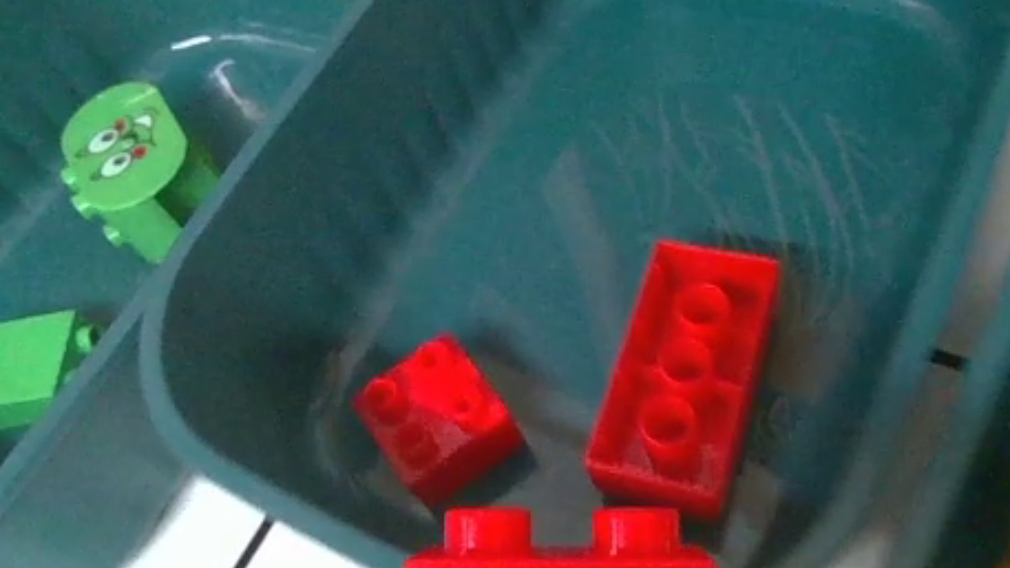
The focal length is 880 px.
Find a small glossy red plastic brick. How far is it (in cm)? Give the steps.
Position in the image: (443, 429)
Endpoints: (400, 365), (478, 478)
Apparent size = √((478 - 400)² + (478 - 365)²) = 137 px
Real size ≈ 3.5 cm
Depth = focal length · real size / apparent size = 880 · 3.5 / 137 = 22.5 cm
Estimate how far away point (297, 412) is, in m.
0.239
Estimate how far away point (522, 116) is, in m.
0.291
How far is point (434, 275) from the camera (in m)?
0.266
